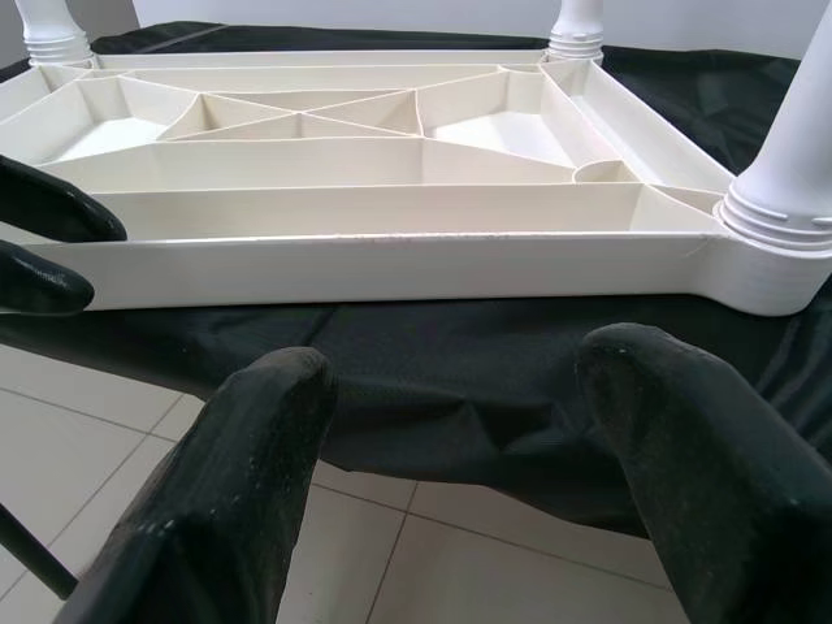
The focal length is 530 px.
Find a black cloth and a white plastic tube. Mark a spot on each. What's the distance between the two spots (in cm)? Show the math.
Black cloth: at (460, 390), depth ≈ 20.1 cm
White plastic tube: at (576, 38), depth ≈ 46.2 cm
Offset in the image plane ≈ 29.5 cm
Depth offset = 46.2 - 20.1 = 26.1 cm
Distance = √(offset in the image plane² + depth offset²) = √(29.5² + 26.1²) = 39.4 cm
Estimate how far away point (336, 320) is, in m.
0.23
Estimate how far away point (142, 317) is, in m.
0.24
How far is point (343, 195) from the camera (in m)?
0.25
